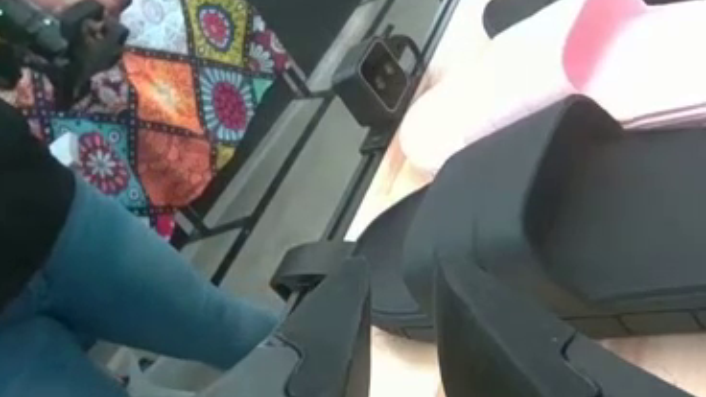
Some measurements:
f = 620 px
### What is the depth value of pixel (624, 340)?
8.8 inches

### In this picture, how far from the camera is pixel (618, 133)?
10.3 inches

### Work out whether pixel (317, 127) or pixel (465, 242) is the more distant one.
Pixel (317, 127)

